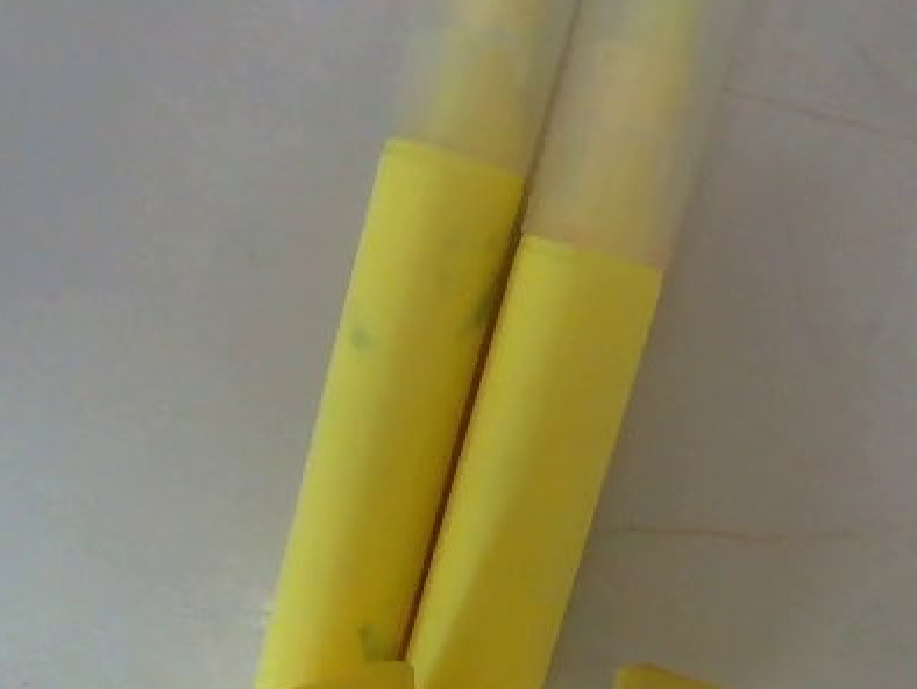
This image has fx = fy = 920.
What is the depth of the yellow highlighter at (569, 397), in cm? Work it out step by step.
Physical span ≈ 1.4 cm
Edges: (484, 371), (622, 413)
Span in the image = √((622 - 484)² + (413 - 371)²) = 144 px
Depth = focal length × physical span / span in the image = 920 × 1.4 / 144 = 8.9 cm
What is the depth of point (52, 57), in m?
0.106
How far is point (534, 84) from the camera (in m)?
0.092
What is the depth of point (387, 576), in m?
0.098
